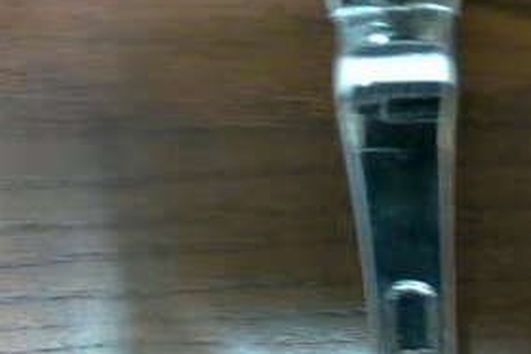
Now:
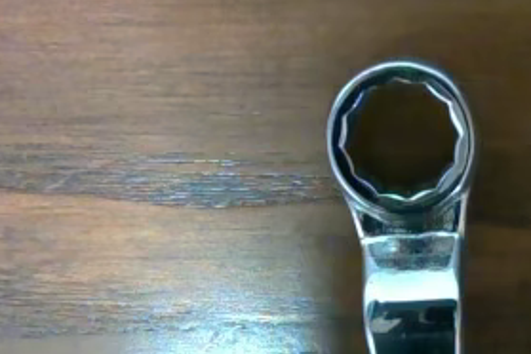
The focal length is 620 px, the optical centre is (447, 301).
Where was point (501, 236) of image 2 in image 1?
[508, 29]
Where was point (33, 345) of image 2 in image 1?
out of view
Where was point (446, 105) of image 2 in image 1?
out of view
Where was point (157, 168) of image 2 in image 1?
out of view
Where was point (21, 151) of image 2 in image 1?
out of view
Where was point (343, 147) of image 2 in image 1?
out of view
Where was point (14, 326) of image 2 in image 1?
out of view
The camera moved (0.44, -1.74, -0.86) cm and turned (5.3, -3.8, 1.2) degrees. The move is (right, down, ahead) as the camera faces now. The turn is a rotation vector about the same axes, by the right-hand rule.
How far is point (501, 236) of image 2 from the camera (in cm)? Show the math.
Same point in image 1: (508, 29)
Lens distortion: small
Without the rotation = (508, 29) rotated by (-5.3, 3.8, -1.2) degrees = (542, 91)
Shift in y = 91 - 236 = -145 px
Pixels from centre = 91 - 301 = -210 px
Depth = (focal length * move down - pixels from centre * move ahead) / shift = (620 * (-1.74) - (-210) * (-0.86)) / (-145) = (-1078.8 - 180.6) / (-145) = -1259.4 / (-145) = 8.7 cm
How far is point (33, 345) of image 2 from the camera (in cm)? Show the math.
Same point in image 1: out of view, so can't triangulate
Depth by eye ≈ 9.2 cm
